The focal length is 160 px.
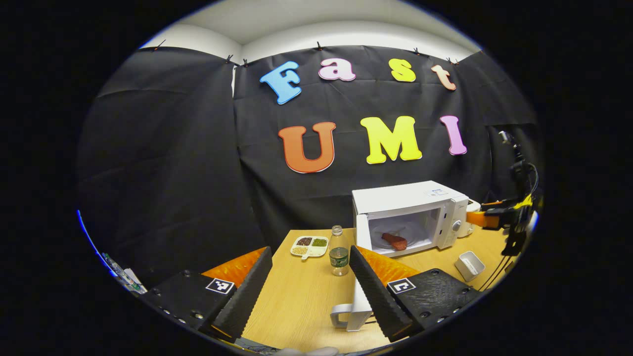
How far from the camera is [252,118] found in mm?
787

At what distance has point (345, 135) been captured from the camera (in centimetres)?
77.7

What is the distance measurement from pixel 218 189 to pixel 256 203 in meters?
0.249

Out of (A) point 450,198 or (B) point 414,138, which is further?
(B) point 414,138

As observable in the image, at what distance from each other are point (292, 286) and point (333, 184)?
57.1cm

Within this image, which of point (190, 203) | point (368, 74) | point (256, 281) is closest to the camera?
point (256, 281)

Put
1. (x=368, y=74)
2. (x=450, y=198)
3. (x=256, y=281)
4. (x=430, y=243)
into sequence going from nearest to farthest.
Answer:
(x=256, y=281), (x=450, y=198), (x=430, y=243), (x=368, y=74)

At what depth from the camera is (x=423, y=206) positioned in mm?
377

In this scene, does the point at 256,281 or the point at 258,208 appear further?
the point at 258,208

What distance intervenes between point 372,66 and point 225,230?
1.344 meters

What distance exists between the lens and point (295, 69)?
727 millimetres

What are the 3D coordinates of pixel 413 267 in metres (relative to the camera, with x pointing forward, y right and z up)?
(0.379, 0.332, -0.331)

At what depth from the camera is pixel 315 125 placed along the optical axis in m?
0.780

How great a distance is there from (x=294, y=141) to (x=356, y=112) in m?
0.378

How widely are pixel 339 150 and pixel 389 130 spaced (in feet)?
1.010

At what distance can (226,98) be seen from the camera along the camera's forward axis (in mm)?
675

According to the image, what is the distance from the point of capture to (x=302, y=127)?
0.784m

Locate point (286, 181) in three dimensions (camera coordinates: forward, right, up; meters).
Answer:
(0.821, -0.153, -0.002)

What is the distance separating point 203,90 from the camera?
529mm

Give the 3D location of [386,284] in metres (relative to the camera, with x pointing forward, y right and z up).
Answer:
(0.073, 0.046, -0.076)

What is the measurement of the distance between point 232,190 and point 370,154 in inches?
29.42

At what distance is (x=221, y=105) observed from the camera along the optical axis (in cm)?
65.9

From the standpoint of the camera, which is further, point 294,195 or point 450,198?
point 294,195
